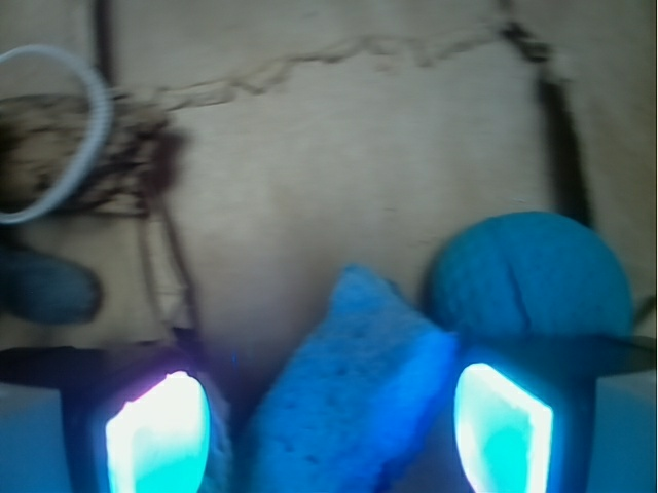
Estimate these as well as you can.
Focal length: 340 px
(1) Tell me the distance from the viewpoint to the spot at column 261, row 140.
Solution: Approx. 3.2 inches
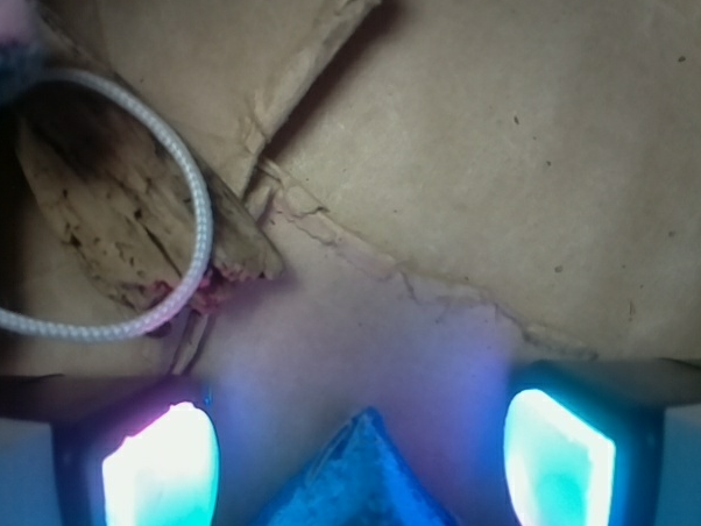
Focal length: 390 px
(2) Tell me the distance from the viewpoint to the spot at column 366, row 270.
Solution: Approx. 2.5 inches
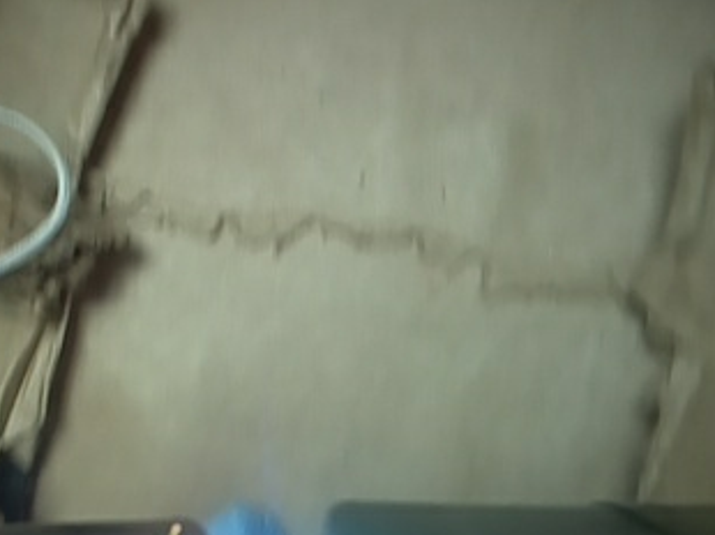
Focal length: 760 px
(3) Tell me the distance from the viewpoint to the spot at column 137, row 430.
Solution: Approx. 5.3 inches
